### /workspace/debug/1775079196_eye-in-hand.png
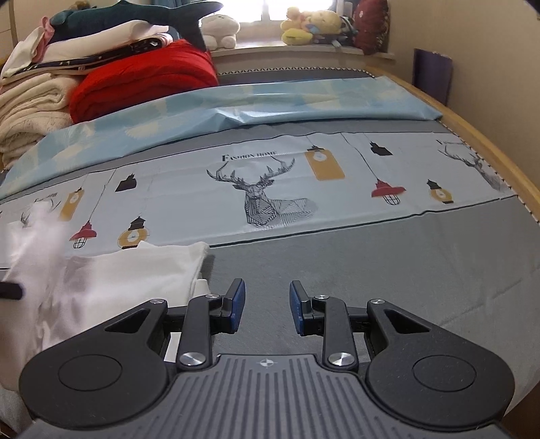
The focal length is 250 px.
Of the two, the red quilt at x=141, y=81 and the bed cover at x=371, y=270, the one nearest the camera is the bed cover.
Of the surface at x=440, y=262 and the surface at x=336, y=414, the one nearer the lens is the surface at x=336, y=414.
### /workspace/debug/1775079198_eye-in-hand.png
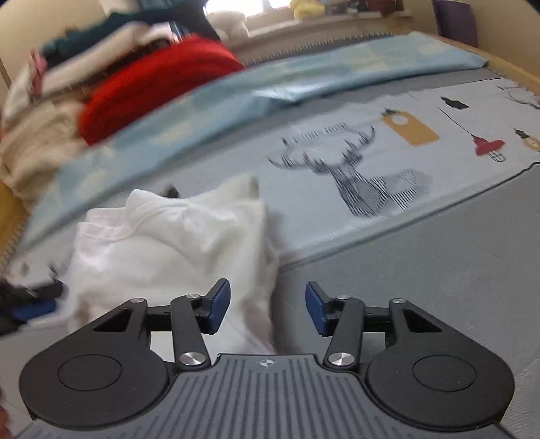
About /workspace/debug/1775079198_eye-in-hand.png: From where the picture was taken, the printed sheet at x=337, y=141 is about 38.6 centimeters away.
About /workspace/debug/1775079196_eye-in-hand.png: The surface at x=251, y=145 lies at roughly 58.5 centimeters from the camera.
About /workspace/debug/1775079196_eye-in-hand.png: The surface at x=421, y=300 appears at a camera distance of 28.7 centimeters.
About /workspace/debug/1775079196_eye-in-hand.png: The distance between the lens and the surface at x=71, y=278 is 33.3 centimeters.
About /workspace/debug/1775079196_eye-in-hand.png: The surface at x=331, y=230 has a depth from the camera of 39.0 centimeters.
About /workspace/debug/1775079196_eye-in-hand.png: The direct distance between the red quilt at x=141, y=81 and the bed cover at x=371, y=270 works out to 83.8 centimeters.
